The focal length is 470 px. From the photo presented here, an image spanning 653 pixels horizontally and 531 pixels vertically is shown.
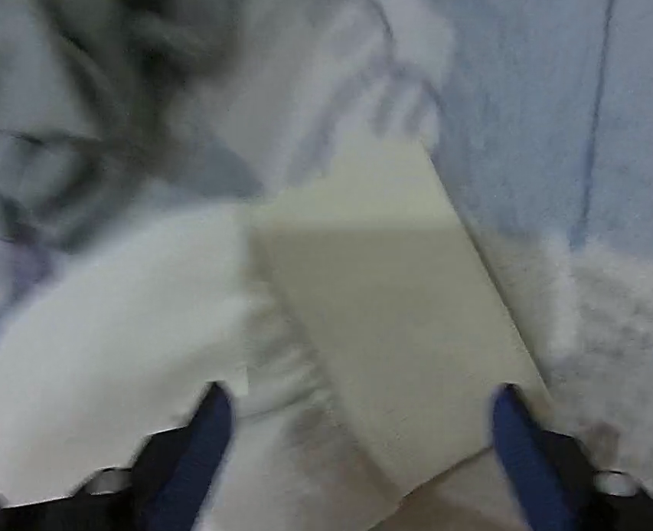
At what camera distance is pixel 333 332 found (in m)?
0.15

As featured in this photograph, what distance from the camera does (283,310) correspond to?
156 millimetres

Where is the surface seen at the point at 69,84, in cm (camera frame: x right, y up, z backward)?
(-7.6, 5.2, -11.6)

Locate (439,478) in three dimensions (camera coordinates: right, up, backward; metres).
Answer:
(0.040, -0.077, -0.155)

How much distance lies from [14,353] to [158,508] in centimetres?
17.9

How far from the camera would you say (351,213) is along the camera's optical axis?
0.15 meters

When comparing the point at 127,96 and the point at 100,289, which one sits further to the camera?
the point at 100,289

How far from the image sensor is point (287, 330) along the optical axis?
15.7cm

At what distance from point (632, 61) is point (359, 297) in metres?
0.12

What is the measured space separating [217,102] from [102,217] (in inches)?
2.77

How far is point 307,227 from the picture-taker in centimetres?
15.2

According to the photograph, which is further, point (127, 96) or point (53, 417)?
point (53, 417)

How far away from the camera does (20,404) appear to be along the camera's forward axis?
197mm

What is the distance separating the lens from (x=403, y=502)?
0.524 ft

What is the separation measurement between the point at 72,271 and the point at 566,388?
7.70 inches

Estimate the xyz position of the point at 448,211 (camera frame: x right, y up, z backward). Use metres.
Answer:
(0.038, 0.017, -0.145)

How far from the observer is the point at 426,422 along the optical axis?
0.498ft

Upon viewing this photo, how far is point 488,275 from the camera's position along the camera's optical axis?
143 millimetres

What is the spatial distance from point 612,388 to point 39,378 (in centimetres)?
23.8

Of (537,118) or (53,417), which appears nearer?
(537,118)

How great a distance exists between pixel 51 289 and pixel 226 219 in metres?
0.10
